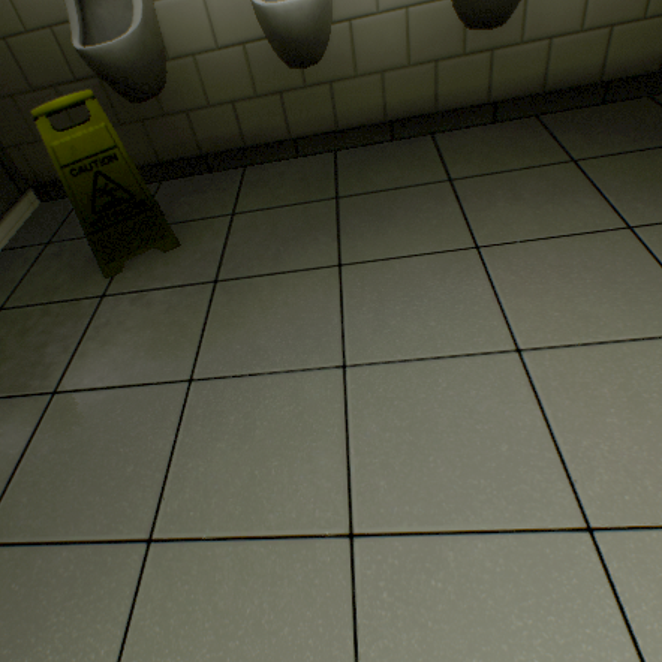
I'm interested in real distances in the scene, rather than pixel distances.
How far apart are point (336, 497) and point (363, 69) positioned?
1961 millimetres

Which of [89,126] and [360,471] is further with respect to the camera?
[89,126]

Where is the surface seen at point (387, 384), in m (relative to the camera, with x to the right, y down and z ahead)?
(0.15, 0.15, 1.42)

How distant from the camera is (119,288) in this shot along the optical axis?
195 centimetres

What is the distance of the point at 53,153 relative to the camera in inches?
67.2

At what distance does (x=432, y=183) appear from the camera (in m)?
2.14

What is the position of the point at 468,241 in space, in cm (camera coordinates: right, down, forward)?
(50, -34, 182)

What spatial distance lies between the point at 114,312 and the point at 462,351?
1313mm

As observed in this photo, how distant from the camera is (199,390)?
1505 mm

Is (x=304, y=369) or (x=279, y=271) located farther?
(x=279, y=271)

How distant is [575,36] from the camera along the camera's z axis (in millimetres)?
2187

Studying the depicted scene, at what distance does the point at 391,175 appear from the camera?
7.36 ft

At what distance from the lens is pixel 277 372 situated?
1512 mm

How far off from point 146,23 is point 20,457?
1.79 meters

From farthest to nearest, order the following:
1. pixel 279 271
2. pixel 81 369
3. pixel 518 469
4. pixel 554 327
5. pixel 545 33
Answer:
1. pixel 545 33
2. pixel 279 271
3. pixel 81 369
4. pixel 554 327
5. pixel 518 469

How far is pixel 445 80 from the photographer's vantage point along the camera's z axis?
2295 millimetres

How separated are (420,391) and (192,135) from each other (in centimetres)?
189

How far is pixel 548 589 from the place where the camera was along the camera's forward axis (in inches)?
40.6

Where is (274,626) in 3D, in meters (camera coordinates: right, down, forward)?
(-0.12, 0.61, 1.04)

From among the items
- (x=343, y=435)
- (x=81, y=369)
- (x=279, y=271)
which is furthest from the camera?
(x=279, y=271)

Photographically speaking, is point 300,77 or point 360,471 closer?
point 360,471

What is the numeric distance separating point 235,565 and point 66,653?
0.40 meters

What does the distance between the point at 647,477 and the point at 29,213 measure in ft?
9.83
